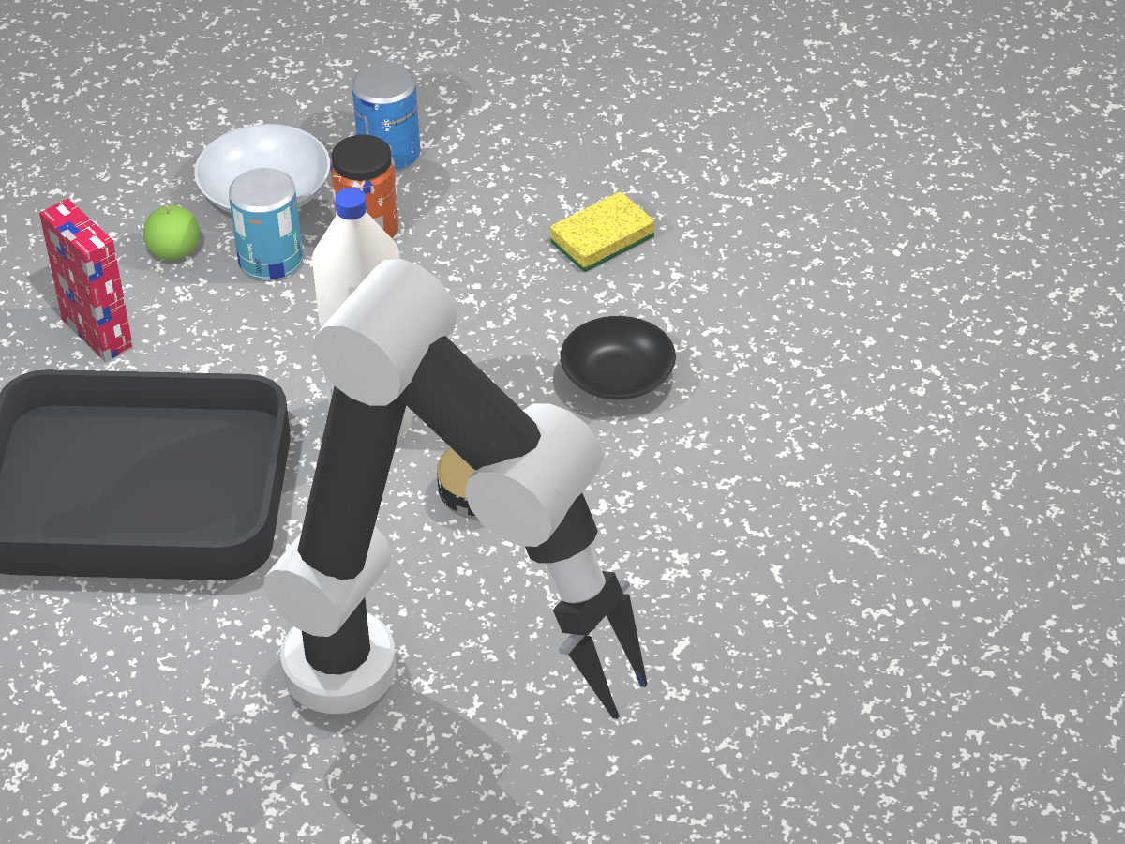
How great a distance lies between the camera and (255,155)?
3070 mm

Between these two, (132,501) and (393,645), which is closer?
(393,645)

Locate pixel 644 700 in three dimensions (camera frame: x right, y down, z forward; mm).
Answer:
(79, 269, 2512)

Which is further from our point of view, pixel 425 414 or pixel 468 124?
pixel 468 124

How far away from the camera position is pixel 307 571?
7.807 feet

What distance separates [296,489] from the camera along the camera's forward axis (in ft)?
8.89

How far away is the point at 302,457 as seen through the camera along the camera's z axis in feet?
9.00

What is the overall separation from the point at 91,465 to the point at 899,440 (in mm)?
853

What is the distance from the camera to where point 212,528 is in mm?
2671

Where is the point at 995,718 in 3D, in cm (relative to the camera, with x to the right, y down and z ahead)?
(41.5, 28.4, 249.1)

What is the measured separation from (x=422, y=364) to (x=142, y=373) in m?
0.71

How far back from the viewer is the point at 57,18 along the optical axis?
10.758 ft

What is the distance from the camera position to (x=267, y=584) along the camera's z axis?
7.922 ft

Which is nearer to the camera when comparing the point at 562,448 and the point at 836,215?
the point at 562,448

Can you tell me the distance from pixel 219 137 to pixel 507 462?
102.1 cm

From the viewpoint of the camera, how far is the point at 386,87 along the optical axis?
3.00 meters

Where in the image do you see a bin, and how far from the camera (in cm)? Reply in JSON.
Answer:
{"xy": [140, 474], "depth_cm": 272.6}

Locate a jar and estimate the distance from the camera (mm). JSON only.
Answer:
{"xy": [367, 174], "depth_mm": 2890}

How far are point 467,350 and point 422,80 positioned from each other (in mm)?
478
